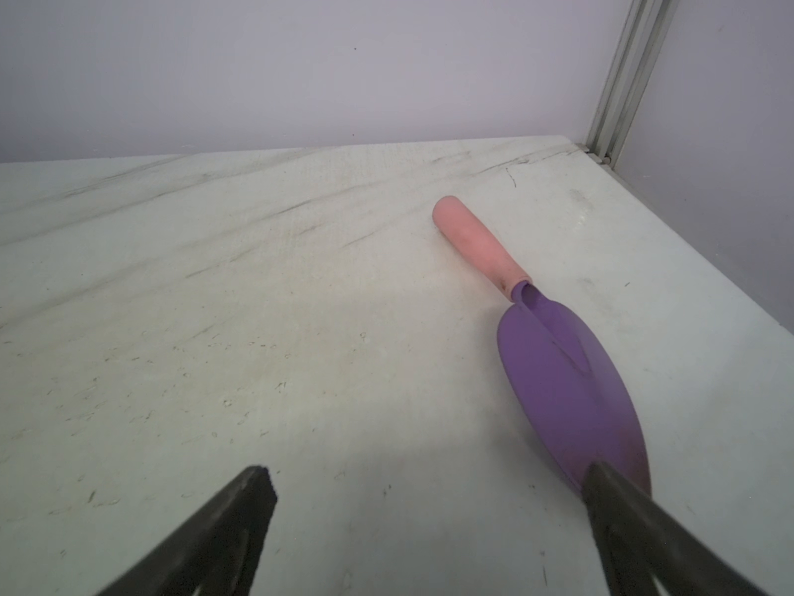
[request] How far are the tips of the gripper jaws from the purple trowel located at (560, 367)?
A) 67.4 cm B) 34.2 cm C) 17.4 cm D) 8.8 cm
[reply] D)
